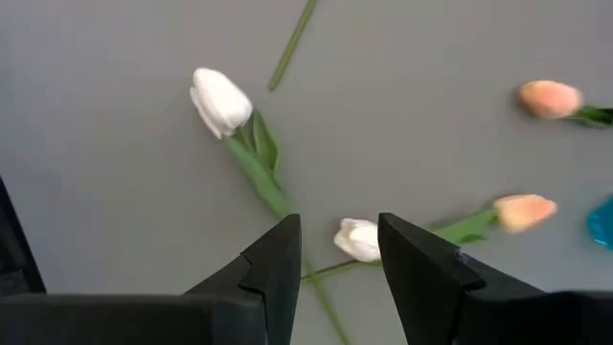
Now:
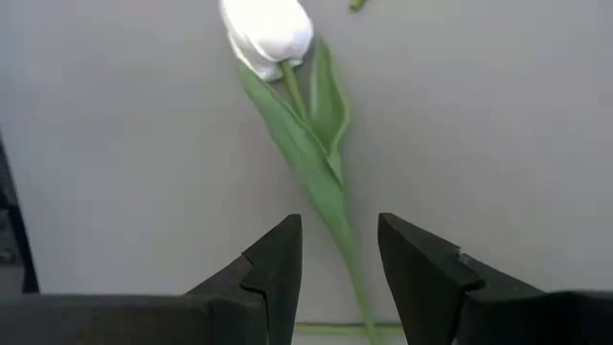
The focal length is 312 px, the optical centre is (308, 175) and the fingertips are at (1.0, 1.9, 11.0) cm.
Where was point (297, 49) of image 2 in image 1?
[245, 117]
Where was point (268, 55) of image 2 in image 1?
[231, 124]
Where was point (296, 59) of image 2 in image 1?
[244, 123]
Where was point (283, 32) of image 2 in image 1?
[238, 111]
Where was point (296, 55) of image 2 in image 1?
[244, 121]
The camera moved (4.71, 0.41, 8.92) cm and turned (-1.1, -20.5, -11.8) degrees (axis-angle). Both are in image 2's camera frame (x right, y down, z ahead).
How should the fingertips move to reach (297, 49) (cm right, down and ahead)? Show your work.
In image 1: (245, 117)
Lens distortion: small
Without the rotation = (245, 117) rotated by (1.1, 20.5, 11.8) degrees = (371, 111)
Parallax in x = 371 - 297 = 74 px
Pixels from centre = 371 - 308 = 63 px
Depth = (focal length * move right - pixels from centre * move ahead) / parallax = (312 * 4.71 - 63 * 8.92) / 74 = (1469.52 - 561.96) / 74 = 907.56 / 74 = 12.3 cm
Right of the camera = (x - centre x) * depth / focal length = (297 - 308) * 12.3 / 312 = -0.4 cm
Down from the camera = (y - centre y) * depth / focal length = (49 - 175) * 12.3 / 312 = -5.0 cm
From the fingertips = (right, down, depth) - fingertips = (-0.4, -5.0, 12.3) - (1.0, 1.9, 11.0) = (-1.4, -6.9, 1.3) cm
Between the fingers? no
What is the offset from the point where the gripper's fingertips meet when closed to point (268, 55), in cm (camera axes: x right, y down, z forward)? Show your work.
In image 1: (231, 124)
Lens distortion: small
Without the rotation = (231, 124) rotated by (1.1, 20.5, 11.8) degrees = (356, 116)
Parallax in x = 356 - 268 = 88 px
Pixels from centre = 356 - 308 = 48 px
Depth = (focal length * move right - pixels from centre * move ahead) / parallax = (312 * 4.71 - 48 * 8.92) / 88 = (1469.52 - 428.16) / 88 = 1041.36 / 88 = 11.8 cm
Right of the camera = (x - centre x) * depth / focal length = (268 - 308) * 11.8 / 312 = -1.5 cm
Down from the camera = (y - centre y) * depth / focal length = (55 - 175) * 11.8 / 312 = -4.5 cm
From the fingertips = (right, down, depth) - fingertips = (-1.5, -4.5, 11.8) - (1.0, 1.9, 11.0) = (-2.5, -6.4, 0.8) cm
Between the fingers? no
